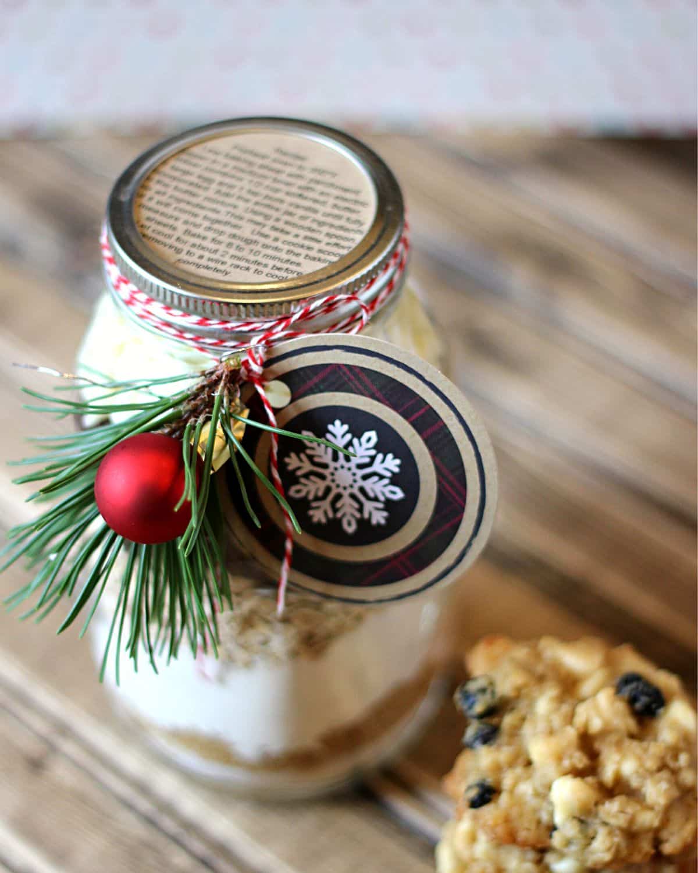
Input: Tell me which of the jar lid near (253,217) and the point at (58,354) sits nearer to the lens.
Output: That would be the jar lid near (253,217).
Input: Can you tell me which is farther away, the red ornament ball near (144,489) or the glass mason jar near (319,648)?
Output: the glass mason jar
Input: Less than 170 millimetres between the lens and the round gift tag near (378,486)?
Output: nope
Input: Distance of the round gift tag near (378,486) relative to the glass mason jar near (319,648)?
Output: Approximately 6.2 centimetres.
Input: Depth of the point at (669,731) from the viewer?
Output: That's 34.3 centimetres.
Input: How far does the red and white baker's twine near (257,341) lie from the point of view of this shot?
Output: The camera is 33.0 centimetres from the red and white baker's twine near (257,341).
